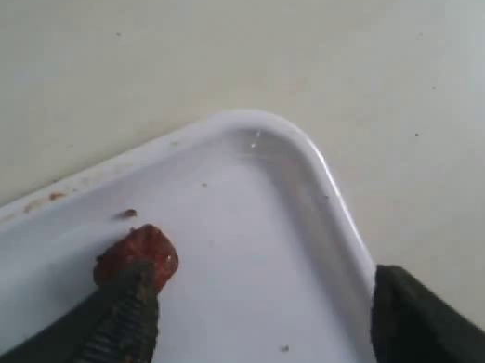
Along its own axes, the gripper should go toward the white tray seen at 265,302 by 0.2 centimeters to the left and 3.0 centimeters down.
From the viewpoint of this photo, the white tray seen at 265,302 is 16.7 centimeters away.
